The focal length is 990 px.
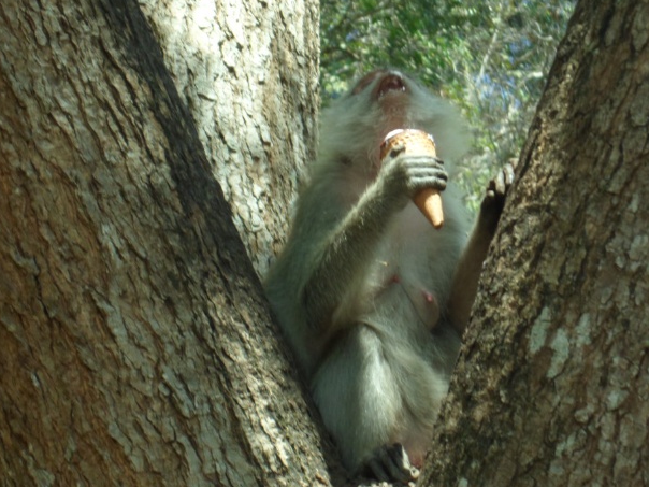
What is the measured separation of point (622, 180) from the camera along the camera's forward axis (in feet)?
7.49

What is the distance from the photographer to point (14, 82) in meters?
2.82

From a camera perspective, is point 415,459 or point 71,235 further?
point 415,459

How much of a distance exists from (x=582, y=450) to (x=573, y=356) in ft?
0.72

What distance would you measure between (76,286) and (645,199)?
1524mm

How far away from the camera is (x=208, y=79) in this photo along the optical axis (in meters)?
4.63

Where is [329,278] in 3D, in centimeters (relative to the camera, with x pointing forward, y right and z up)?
(425, 2, -15)

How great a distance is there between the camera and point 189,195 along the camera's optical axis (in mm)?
3044

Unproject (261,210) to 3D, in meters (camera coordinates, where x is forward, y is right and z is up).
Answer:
(4.62, -0.29, 0.16)

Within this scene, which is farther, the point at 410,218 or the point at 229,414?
the point at 410,218

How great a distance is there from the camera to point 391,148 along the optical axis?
14.1ft

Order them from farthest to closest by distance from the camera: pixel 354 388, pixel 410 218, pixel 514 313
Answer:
pixel 410 218 > pixel 354 388 > pixel 514 313

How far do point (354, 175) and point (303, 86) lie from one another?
556 millimetres

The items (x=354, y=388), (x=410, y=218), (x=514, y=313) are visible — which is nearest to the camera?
(x=514, y=313)

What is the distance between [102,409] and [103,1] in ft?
4.06

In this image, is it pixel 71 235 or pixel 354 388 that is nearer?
pixel 71 235

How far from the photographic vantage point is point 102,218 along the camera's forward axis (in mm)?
2799

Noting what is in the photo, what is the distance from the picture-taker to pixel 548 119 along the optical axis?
249 cm

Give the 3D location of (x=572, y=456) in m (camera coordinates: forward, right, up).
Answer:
(2.30, 0.58, -0.50)

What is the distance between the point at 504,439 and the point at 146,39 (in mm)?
1742

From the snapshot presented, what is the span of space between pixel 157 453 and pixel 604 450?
3.91ft

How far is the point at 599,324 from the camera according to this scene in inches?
90.4

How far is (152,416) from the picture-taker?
2.73m
